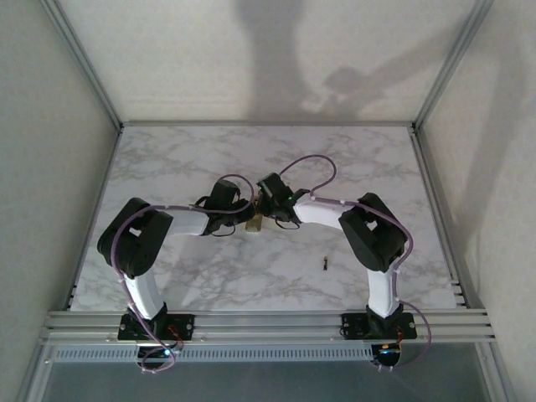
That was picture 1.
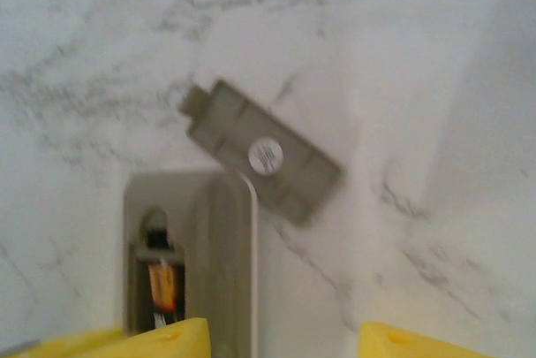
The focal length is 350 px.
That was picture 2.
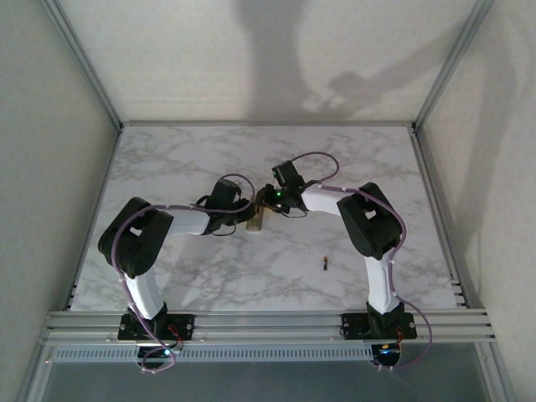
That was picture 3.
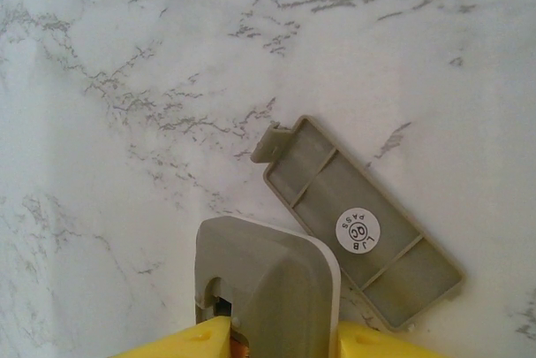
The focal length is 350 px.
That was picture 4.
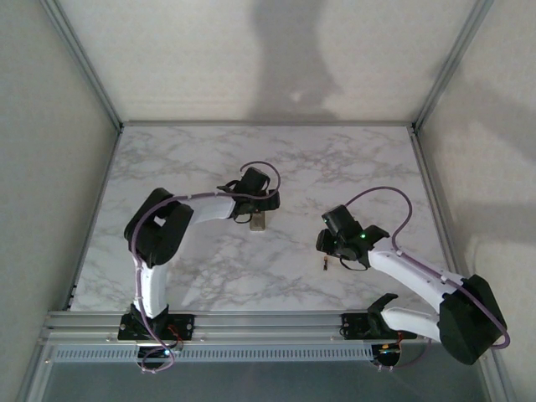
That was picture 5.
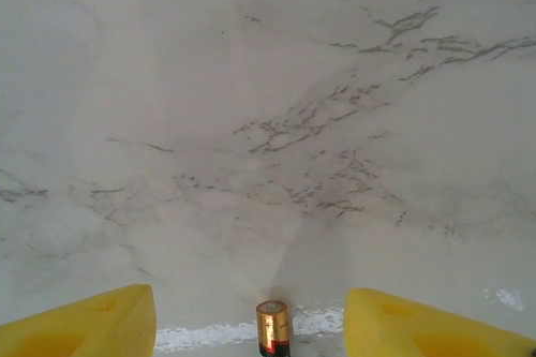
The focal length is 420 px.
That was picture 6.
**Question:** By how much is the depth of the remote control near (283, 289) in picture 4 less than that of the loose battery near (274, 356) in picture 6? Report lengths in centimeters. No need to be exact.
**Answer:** 6 centimeters.

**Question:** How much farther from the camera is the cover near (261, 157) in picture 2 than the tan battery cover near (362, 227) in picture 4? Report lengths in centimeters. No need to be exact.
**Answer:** 3 centimeters.

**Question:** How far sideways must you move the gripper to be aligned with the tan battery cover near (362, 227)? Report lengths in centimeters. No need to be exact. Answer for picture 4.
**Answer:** 2 centimeters right.

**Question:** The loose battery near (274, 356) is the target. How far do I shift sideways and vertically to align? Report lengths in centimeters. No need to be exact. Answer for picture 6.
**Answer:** 1 centimeter right; 5 centimeters down.

